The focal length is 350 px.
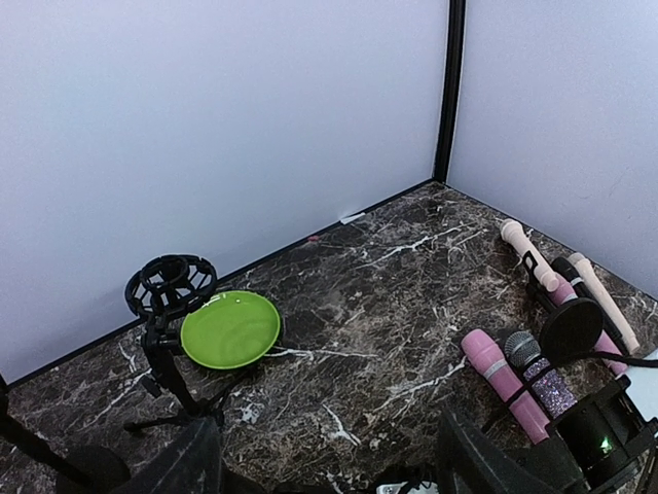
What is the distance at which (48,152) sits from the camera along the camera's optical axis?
353 millimetres

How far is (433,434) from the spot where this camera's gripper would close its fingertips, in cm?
3.0

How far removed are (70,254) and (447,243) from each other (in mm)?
671

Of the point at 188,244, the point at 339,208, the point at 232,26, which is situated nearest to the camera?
the point at 232,26

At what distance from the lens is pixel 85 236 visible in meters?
0.438

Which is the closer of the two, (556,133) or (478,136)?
(556,133)

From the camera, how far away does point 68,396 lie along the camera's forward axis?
0.402 m

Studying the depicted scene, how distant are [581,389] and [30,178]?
2.682 feet

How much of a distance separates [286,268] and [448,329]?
0.987 feet

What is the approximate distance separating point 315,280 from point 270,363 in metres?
0.180

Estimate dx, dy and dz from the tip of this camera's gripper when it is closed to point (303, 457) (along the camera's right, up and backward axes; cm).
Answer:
(-2.2, -18.7, -26.7)

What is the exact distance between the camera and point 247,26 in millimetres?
448

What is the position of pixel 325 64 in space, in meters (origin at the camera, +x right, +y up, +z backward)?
(0.009, 0.325, -0.567)

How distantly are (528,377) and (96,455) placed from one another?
1.874 ft

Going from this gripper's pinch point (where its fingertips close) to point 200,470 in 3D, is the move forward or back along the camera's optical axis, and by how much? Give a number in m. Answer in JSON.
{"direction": "back", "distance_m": 0.023}

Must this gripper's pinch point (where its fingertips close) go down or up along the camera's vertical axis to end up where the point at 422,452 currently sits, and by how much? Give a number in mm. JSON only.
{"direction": "down", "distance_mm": 185}

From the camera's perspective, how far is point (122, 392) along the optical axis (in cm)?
42.0

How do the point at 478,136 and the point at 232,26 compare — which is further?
the point at 478,136

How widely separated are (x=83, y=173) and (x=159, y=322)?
0.271 meters

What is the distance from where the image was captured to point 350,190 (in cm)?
75.7

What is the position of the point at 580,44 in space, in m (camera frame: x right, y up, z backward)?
(0.536, 0.420, -0.503)

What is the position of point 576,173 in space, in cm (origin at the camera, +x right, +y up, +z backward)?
(57.6, 16.9, -63.8)

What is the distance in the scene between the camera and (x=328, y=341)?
0.500m

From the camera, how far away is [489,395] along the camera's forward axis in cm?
40.7

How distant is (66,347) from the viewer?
1.558ft

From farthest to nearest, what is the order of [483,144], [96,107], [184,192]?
1. [483,144]
2. [184,192]
3. [96,107]

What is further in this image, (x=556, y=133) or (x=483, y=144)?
(x=483, y=144)
